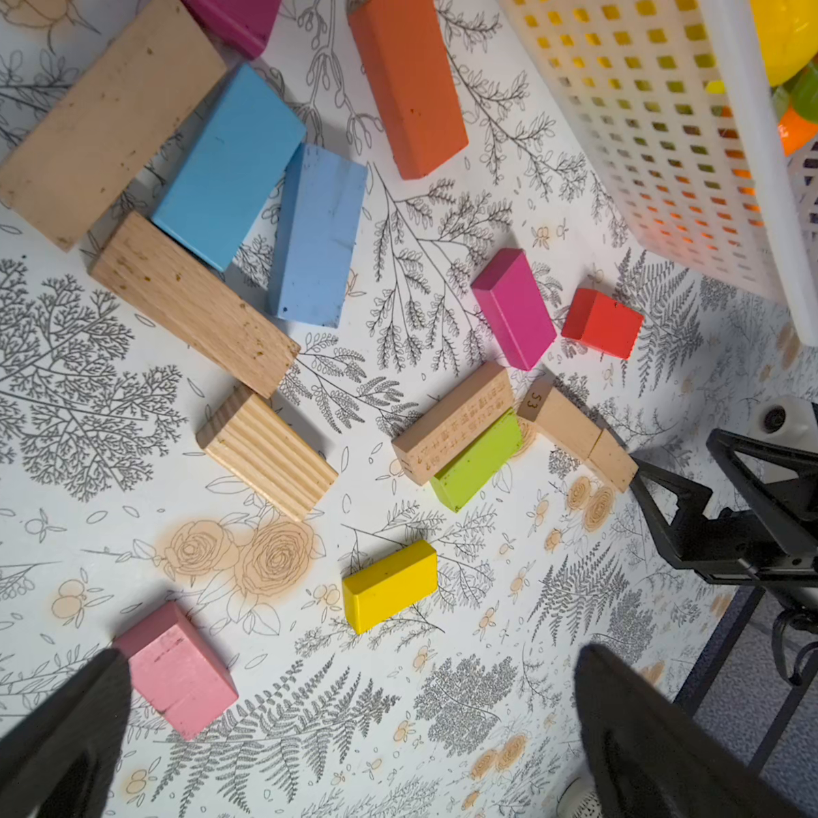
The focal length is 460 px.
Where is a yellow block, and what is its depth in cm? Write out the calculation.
Location: (401, 581)
Endpoints: (345, 610), (437, 563)
Span in the image = sqrt((437 - 345)^2 + (610 - 563)^2) = 103 px
True span: about 6.0 cm
Depth = focal length * true span / span in the image = 460 * 6.0 / 103 = 26.8 cm
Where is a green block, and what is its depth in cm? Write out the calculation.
Location: (482, 458)
Endpoints: (440, 500), (518, 422)
Span in the image = sqrt((518 - 440)^2 + (500 - 422)^2) = 110 px
True span: about 6.4 cm
Depth = focal length * true span / span in the image = 460 * 6.4 / 110 = 26.8 cm
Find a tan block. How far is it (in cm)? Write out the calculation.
Location: (478, 401)
Endpoints: (403, 467), (507, 376)
Span in the image = sqrt((507 - 403)^2 + (467 - 376)^2) = 138 px
True span: about 7.7 cm
Depth = focal length * true span / span in the image = 460 * 7.7 / 138 = 25.7 cm
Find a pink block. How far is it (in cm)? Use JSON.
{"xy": [178, 671], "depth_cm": 20.1}
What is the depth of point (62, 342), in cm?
15.7
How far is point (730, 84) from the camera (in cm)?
13.4
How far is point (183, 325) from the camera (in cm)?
16.1
